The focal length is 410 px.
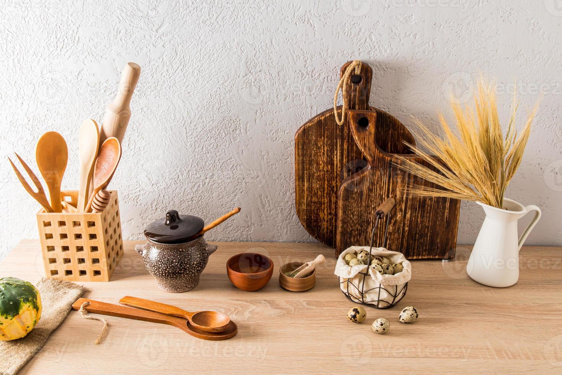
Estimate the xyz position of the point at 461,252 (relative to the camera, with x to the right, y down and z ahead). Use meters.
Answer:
(0.42, 0.15, 0.97)

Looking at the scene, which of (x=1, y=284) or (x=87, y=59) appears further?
(x=87, y=59)

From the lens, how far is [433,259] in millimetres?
929

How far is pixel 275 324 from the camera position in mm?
711

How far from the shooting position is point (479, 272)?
0.83 meters

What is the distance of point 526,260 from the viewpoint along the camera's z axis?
3.08 feet

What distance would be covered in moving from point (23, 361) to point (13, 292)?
0.10 meters

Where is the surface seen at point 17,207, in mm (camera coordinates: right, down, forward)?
(-646, 49, 1019)

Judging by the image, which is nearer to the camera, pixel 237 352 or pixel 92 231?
pixel 237 352

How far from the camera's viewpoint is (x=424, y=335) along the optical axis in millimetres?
682

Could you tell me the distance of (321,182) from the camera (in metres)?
0.93

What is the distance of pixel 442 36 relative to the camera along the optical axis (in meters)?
0.87

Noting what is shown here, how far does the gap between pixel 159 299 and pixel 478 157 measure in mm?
654

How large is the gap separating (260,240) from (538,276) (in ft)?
2.02

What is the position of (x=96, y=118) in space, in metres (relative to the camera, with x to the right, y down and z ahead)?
(-0.42, -0.16, 0.94)

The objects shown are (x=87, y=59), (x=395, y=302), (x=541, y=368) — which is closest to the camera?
(x=541, y=368)

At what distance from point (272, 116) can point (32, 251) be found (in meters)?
0.64

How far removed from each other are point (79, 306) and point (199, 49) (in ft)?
1.83

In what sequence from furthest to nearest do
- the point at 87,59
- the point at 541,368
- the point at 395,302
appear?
the point at 87,59
the point at 395,302
the point at 541,368

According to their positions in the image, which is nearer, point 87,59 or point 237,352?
point 237,352

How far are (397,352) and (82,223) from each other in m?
0.61

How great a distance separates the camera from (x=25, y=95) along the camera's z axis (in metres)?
0.93

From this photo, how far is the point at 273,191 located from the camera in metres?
0.99
